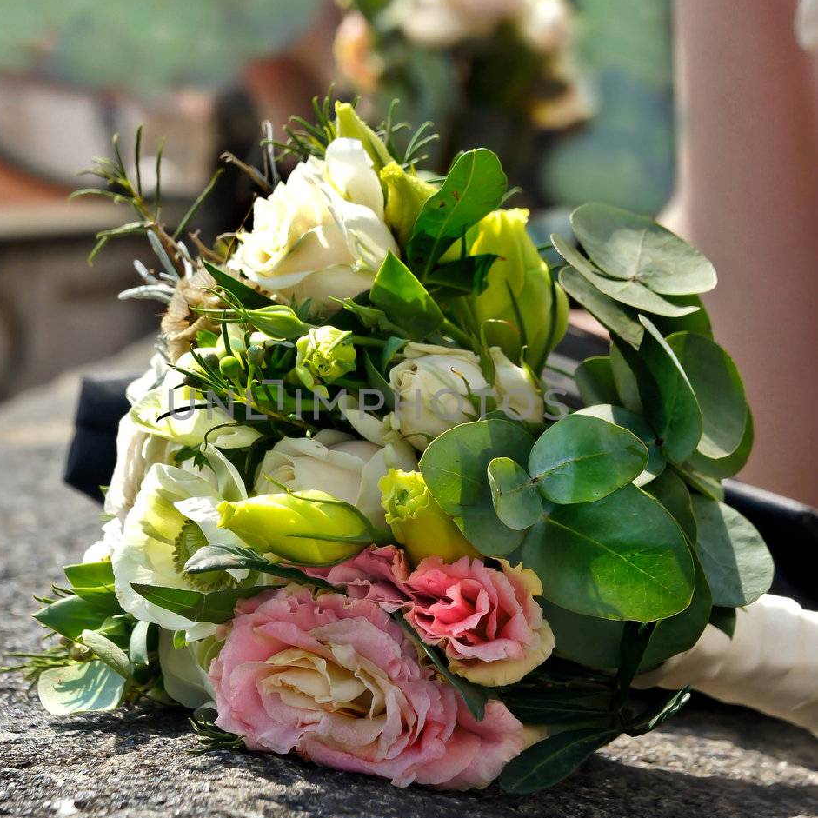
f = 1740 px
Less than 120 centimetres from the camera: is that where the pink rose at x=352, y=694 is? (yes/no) yes
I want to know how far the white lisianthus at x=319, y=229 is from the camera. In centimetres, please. 51 centimetres
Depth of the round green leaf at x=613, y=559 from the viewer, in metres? 0.49 metres
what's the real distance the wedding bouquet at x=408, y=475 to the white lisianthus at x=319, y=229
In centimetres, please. 8 centimetres
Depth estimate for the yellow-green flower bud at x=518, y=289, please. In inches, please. 22 inches
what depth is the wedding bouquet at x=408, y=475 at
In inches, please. 20 inches
